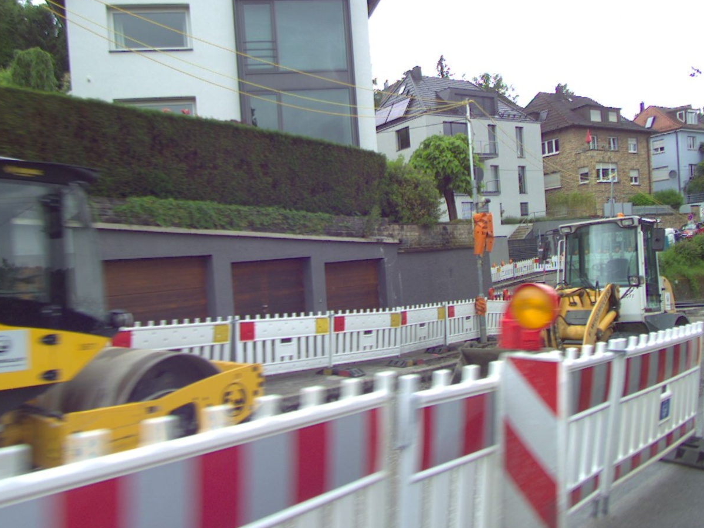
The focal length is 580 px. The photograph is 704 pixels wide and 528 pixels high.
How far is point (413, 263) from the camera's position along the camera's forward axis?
15.6m

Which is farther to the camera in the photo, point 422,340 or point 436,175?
point 436,175

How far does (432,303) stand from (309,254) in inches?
120

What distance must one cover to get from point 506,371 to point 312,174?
255 inches

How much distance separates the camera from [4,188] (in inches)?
193

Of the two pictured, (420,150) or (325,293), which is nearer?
(325,293)

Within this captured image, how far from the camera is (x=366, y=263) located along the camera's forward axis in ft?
47.4

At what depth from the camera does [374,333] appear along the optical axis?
11.7 m

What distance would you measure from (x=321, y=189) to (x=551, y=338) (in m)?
6.58

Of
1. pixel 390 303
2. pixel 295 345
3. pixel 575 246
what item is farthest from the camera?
pixel 390 303

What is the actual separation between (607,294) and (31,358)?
8.07 m

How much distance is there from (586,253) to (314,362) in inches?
213

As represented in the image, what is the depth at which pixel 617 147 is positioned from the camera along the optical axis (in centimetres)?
5500

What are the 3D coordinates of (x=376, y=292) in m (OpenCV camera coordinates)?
(0.59, 0.68, 14.66)

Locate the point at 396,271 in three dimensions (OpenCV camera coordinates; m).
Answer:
(1.12, 0.18, 14.92)

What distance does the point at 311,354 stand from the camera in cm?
1028

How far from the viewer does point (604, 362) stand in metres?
7.69

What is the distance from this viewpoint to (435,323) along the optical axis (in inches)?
538

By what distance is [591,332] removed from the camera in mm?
8749

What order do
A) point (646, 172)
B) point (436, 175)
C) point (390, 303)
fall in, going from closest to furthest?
point (390, 303)
point (436, 175)
point (646, 172)

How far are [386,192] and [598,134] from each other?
47.1 m

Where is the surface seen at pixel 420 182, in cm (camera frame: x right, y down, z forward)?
(185, -215, 1619)

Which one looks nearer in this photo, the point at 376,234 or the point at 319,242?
the point at 319,242
